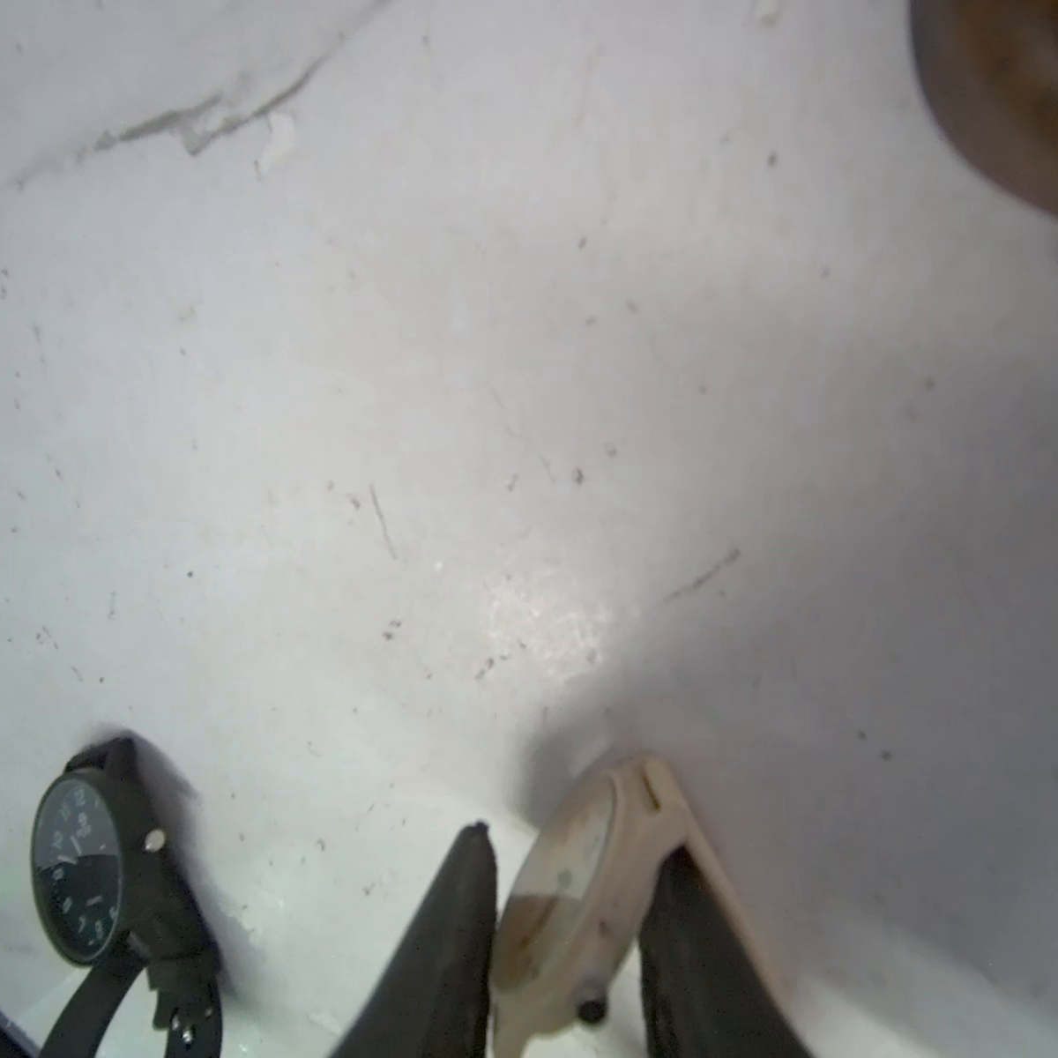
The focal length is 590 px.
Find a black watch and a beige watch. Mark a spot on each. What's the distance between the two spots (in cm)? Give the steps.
Black watch: at (115, 905), depth ~ 13.3 cm
Beige watch: at (621, 824), depth ~ 7.9 cm
Difference across the image ~ 11.6 cm
Depth difference = 13.3 - 7.9 = 5.4 cm
Total distance = sqrt(difference across the image**2 + depth difference**2) = sqrt(11.6**2 + 5.4**2) = 12.8 cm
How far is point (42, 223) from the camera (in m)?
0.12
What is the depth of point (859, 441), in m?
0.08
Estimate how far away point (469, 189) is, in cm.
8.7
